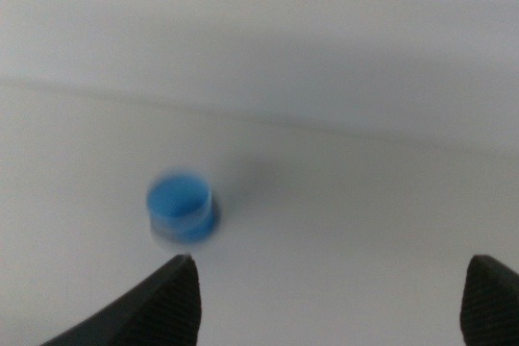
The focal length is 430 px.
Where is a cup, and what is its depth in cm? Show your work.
Pixel: (180, 204)
Endpoints: (169, 172), (193, 243)
Apparent size = √((193 − 169)² + (243 − 172)²) = 75 px
True size ≈ 9.6 cm
Distance from the camera = focal length × true size ÷ apparent size = 430 × 9.6 ÷ 75 = 55.0 cm
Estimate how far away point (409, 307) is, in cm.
51.5
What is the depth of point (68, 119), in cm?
65.4
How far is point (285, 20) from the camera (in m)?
0.500
